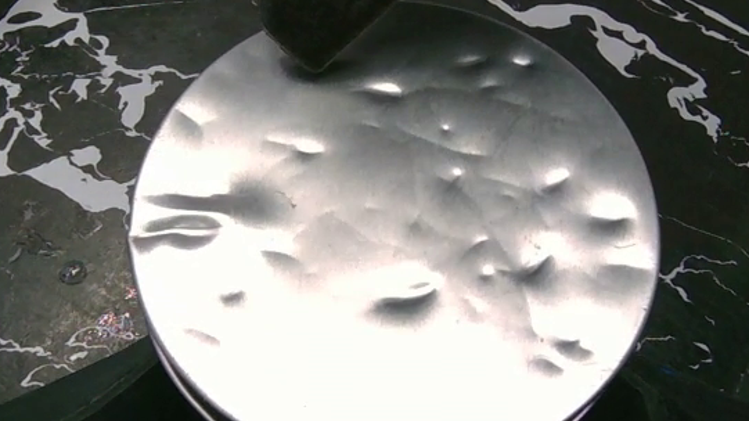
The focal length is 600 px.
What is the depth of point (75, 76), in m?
0.181
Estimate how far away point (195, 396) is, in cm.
8.1
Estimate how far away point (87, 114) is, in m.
0.176
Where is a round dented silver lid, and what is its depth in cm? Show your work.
Pixel: (393, 212)
Edge pixels: (143, 301), (652, 192)
Span in pixels = √((652 - 143)² + (301 - 192)²) = 521 px
Physical span ≈ 7.9 cm
Depth = focal length × physical span / span in pixels = 600 × 7.9 / 521 = 9.1 cm
